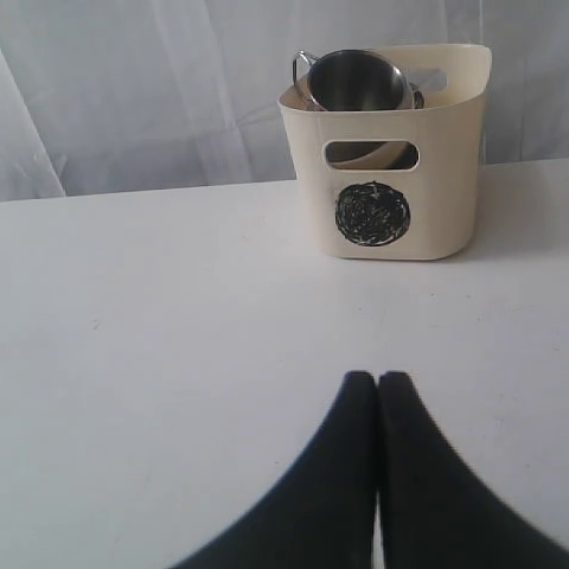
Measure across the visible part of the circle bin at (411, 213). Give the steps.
Real size ≈ 15.7 cm
Edges: (291, 151), (478, 151)
Apparent size = 478 − 291 = 187 px
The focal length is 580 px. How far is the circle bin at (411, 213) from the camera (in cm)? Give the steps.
Distance = focal length × real size / apparent size = 580 × 15.7 / 187 = 48.7 cm
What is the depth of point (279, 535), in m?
0.065
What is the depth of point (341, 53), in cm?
49.9
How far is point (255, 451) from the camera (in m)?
0.350
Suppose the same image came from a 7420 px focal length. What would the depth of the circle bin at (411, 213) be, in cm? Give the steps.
Distance = focal length × real size / apparent size = 7420 × 15.7 / 187 = 623.0 cm
